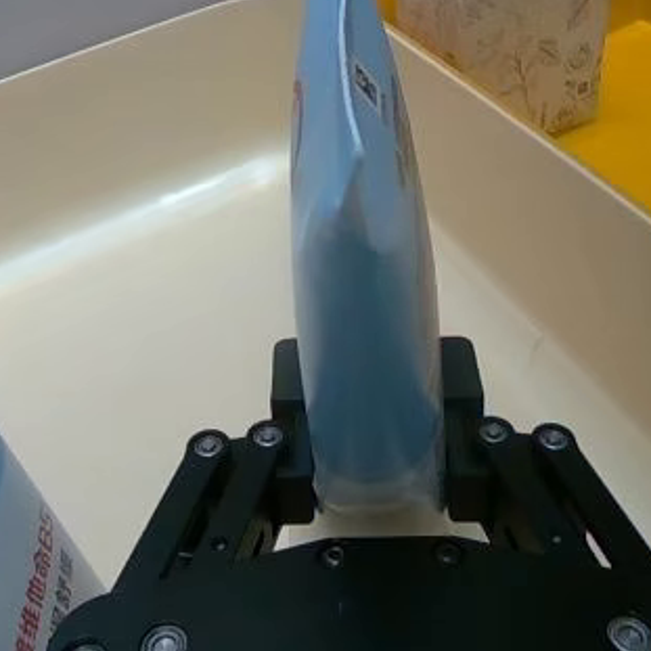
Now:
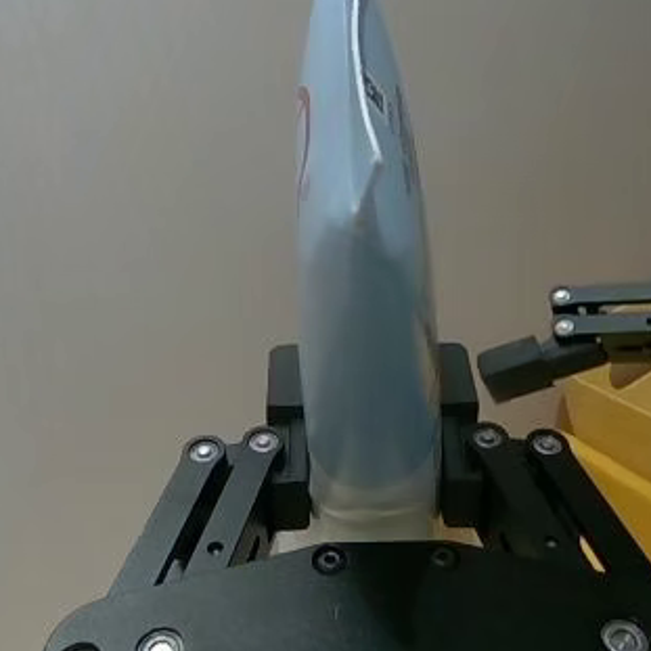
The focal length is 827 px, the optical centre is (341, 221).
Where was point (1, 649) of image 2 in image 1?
out of view
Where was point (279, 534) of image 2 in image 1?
moved
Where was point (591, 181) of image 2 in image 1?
out of view
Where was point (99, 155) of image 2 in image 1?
out of view
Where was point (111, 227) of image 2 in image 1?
out of view
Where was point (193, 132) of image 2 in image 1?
out of view
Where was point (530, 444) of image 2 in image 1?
on the gripper
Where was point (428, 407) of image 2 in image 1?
on the gripper
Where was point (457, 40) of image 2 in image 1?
out of view
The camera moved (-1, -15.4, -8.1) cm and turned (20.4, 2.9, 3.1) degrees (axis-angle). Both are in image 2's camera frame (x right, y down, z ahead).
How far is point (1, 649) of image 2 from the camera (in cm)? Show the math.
In image 1: out of view, so can't triangulate
Depth ≈ 39.6 cm
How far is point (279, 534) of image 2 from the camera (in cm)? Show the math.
In image 1: it moved, so can't triangulate
Depth ≈ 15.6 cm
